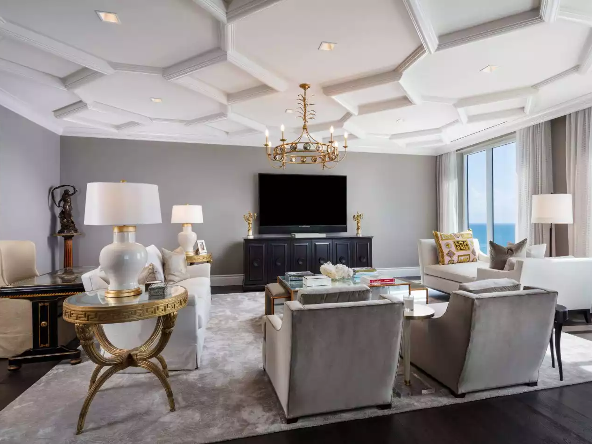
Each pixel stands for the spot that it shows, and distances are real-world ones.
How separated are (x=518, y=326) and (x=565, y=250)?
3.21 metres

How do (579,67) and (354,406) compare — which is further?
(579,67)

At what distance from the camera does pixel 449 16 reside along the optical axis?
2.45 metres

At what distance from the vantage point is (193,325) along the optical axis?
272 cm

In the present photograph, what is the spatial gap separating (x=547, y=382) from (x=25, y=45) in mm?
4677

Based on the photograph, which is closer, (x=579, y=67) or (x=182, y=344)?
(x=182, y=344)

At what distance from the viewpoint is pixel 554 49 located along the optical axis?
2.90 meters

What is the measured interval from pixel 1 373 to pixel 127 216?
1761 millimetres

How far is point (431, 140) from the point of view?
631cm

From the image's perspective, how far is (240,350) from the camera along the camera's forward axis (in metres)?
3.10

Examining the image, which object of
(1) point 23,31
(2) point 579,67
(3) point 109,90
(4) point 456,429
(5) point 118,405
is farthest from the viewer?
(3) point 109,90

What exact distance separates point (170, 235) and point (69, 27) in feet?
12.5

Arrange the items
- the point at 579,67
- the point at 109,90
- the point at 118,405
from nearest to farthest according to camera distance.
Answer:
the point at 118,405 → the point at 579,67 → the point at 109,90

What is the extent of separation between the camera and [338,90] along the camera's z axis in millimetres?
3764

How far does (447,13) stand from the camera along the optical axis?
241 cm

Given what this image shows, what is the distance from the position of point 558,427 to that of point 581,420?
195 mm

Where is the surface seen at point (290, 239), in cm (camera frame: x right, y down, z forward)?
(-9, 29, 589)

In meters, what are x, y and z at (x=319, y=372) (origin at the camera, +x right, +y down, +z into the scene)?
(0.13, 0.81, 1.92)

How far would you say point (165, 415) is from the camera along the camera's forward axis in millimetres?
2096

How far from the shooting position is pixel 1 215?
4.19m

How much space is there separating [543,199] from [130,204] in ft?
13.7

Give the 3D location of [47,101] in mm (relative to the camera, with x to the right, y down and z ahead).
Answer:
(-2937, -1433, 4337)

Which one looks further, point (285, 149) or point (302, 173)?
point (302, 173)
